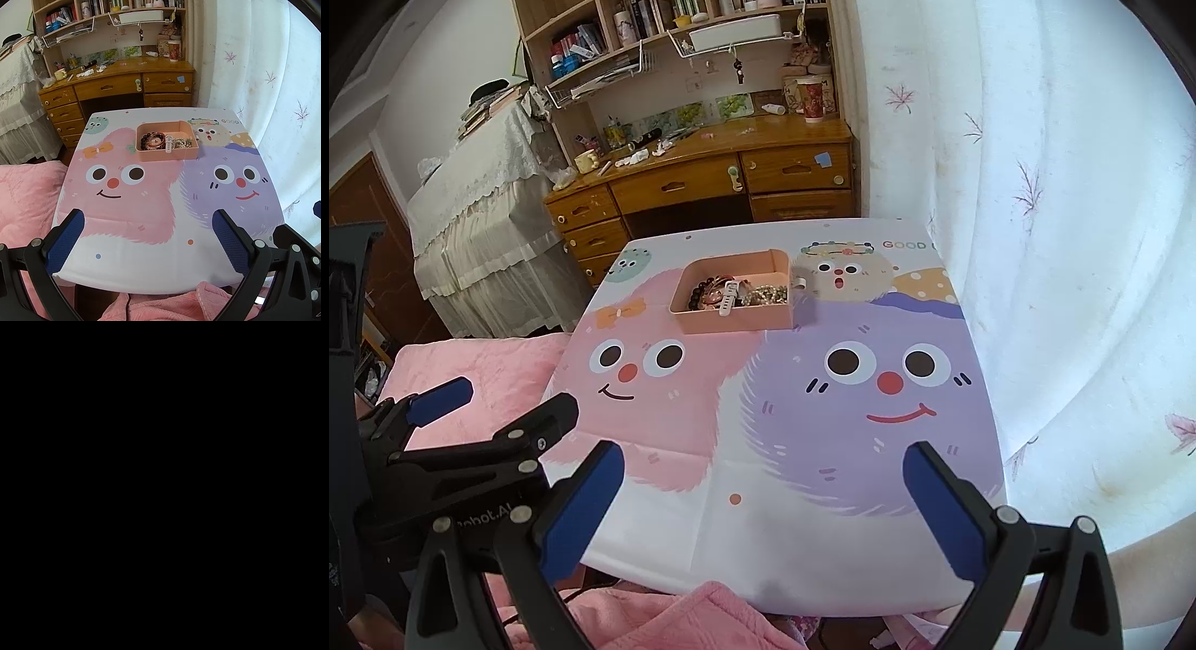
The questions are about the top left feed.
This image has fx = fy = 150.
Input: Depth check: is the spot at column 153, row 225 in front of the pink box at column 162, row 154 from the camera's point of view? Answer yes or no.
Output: yes
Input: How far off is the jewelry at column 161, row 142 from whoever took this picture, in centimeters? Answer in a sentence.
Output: The camera sees the jewelry at column 161, row 142 at a depth of 47.3 cm.
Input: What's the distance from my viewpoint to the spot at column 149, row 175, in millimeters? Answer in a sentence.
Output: The distance between the lens and the spot at column 149, row 175 is 420 mm.
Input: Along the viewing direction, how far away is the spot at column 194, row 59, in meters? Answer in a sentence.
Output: The spot at column 194, row 59 lies at roughly 0.854 m from the camera.
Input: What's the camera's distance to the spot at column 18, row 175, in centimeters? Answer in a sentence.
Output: The camera sees the spot at column 18, row 175 at a depth of 55.4 cm.
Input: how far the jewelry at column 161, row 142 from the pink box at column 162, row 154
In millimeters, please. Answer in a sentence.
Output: The actual distance between the jewelry at column 161, row 142 and the pink box at column 162, row 154 is close to 56 mm.
